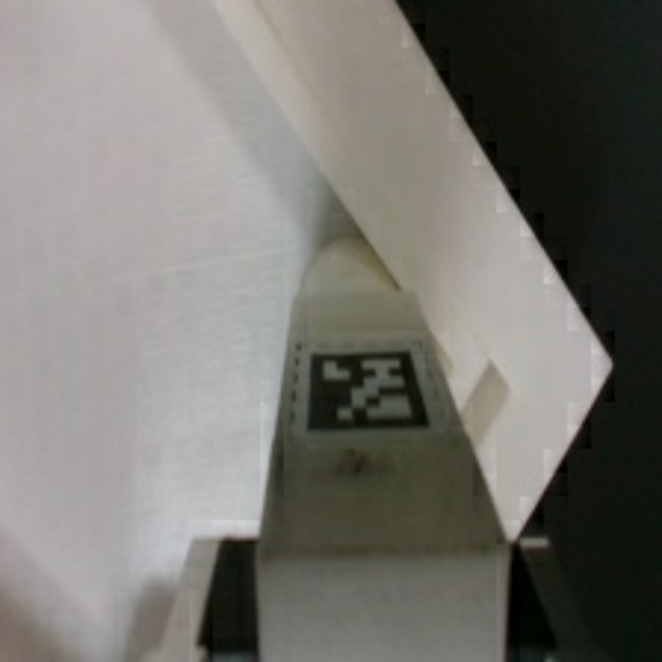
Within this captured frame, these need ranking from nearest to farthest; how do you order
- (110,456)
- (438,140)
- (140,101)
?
1. (438,140)
2. (140,101)
3. (110,456)

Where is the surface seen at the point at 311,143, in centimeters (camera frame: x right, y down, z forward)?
(-0.6, -2.6, 11.6)

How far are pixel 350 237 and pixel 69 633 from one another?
13.2 cm

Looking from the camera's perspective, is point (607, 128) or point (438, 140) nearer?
point (438, 140)

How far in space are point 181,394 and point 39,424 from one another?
48 mm

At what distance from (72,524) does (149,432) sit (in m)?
0.035

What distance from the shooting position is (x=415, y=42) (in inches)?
4.42

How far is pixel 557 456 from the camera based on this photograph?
5.29 inches

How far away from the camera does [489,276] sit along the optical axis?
0.124 m

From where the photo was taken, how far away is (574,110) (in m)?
0.143

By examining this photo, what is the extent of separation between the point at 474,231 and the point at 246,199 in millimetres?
68

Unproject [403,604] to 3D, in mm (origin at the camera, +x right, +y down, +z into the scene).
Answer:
(9, 20, 61)

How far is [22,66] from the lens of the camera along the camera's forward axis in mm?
135

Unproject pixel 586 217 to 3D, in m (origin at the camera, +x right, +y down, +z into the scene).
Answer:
(0.080, -0.019, 0.149)

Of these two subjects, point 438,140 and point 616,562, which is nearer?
point 438,140

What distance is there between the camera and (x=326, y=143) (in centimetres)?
11.6

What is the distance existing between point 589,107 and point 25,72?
0.549 ft

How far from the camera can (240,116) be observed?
0.140 m

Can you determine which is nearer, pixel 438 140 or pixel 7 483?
pixel 438 140

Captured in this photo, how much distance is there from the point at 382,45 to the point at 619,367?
107mm

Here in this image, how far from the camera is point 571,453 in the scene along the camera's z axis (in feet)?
0.541

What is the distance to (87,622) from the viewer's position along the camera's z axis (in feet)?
0.560

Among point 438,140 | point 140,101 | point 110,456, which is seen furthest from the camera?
point 110,456
